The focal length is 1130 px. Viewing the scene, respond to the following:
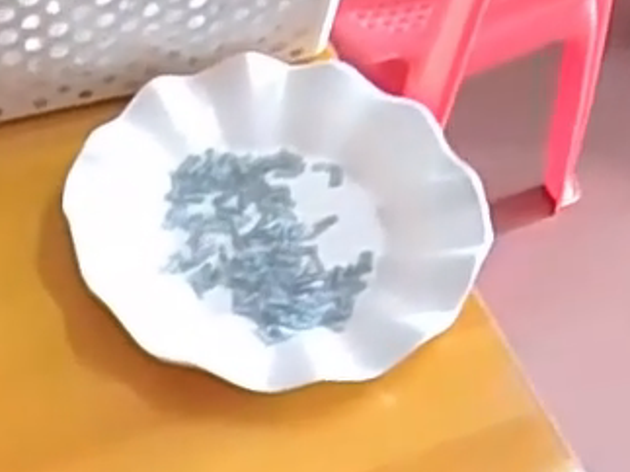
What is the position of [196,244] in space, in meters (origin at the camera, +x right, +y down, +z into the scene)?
(-0.055, 0.004, 0.523)

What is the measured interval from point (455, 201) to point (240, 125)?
113 mm

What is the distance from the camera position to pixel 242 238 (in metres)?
0.53

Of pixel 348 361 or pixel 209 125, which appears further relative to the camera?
pixel 209 125

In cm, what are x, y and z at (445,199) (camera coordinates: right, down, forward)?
(6.1, -1.7, 53.5)

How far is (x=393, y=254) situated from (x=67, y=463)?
0.17 metres

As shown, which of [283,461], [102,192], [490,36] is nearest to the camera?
[283,461]

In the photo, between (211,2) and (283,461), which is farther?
(211,2)

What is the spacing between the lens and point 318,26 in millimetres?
578

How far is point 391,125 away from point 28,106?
0.18 meters

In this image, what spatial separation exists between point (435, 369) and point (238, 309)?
0.298ft

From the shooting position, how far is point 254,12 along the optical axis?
557 millimetres

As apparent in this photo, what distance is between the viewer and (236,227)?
0.53 m

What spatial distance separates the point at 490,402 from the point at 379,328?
56mm

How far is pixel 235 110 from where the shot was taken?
0.56 m

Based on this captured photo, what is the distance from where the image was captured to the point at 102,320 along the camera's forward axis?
0.49 metres

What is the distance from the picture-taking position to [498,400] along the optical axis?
1.592ft

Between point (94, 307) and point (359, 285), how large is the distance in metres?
0.12

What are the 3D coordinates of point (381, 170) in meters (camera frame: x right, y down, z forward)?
(0.032, -0.032, 0.554)

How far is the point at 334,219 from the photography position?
53.9 centimetres

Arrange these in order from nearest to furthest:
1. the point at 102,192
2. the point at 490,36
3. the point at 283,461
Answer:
the point at 283,461 → the point at 102,192 → the point at 490,36

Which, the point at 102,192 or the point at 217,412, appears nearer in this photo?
the point at 217,412

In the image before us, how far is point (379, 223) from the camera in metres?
0.54
